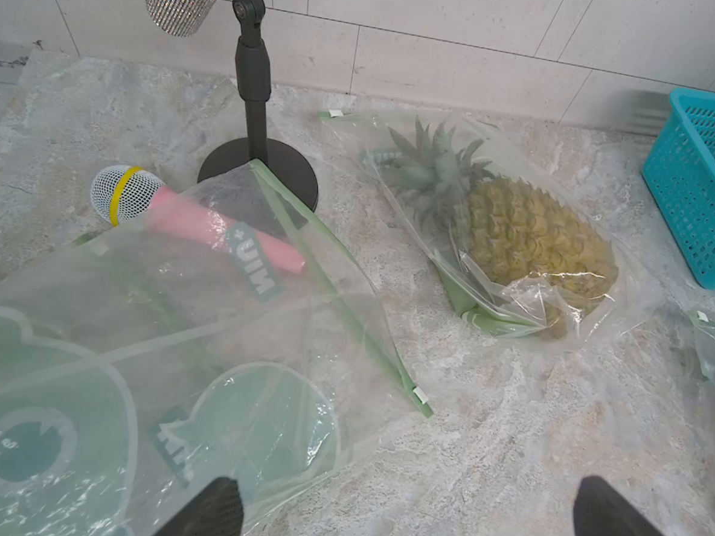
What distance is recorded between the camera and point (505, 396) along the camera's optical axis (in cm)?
35.3

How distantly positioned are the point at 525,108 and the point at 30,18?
585 millimetres

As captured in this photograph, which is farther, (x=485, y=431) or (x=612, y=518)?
(x=485, y=431)

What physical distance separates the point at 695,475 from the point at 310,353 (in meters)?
0.372

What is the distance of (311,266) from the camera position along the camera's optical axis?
0.384 metres

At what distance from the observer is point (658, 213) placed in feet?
1.639

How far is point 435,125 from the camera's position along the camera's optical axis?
1.307 ft

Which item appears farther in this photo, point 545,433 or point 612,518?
point 545,433

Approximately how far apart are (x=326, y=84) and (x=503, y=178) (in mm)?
278

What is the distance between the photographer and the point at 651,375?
1.258 ft

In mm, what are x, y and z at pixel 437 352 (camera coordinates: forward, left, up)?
(364, -74, -72)

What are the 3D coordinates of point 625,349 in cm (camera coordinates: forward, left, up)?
(39.3, -28.3, -8.2)

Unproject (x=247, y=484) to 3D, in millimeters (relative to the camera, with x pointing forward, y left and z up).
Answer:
(295, 73, -140)

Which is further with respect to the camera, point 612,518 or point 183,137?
point 183,137

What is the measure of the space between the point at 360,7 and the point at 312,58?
8.1 centimetres

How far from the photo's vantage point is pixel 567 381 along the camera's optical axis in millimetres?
368

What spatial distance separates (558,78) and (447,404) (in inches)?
17.56

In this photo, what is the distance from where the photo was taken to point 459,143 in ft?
1.270

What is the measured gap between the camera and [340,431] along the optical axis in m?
0.322

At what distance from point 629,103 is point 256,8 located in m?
0.557

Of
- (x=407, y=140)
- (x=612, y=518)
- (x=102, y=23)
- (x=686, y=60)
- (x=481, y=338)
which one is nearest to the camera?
(x=612, y=518)

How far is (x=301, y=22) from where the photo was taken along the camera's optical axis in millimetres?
464

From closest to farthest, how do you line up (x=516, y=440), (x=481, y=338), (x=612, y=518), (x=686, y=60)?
(x=612, y=518) → (x=516, y=440) → (x=481, y=338) → (x=686, y=60)
